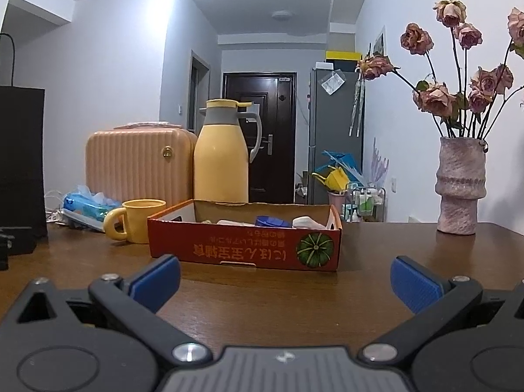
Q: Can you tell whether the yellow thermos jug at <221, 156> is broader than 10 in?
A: nope
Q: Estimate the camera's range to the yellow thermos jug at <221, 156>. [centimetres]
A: ~75.0 cm
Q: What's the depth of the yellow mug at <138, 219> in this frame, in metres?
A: ~0.589 m
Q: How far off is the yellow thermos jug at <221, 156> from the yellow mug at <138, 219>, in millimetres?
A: ~252 mm
